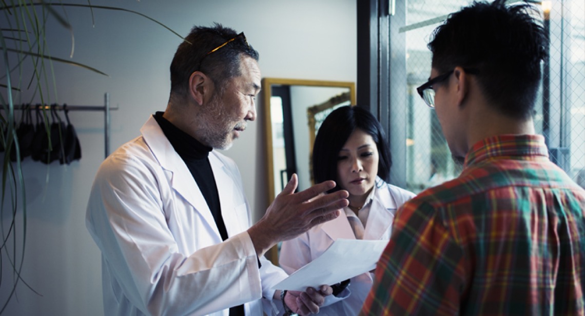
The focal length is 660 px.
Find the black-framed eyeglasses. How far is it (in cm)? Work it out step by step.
Position in the image: (429, 86)
Edges: (421, 96), (475, 69)
Span in pixels = √((475 - 421)² + (96 - 69)²) = 60 px
True span ≈ 12.7 cm
Depth = focal length × true span / span in pixels = 660 × 12.7 / 60 = 139.7 cm
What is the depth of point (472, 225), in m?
1.117
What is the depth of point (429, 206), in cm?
113.7
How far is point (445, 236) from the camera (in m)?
1.117
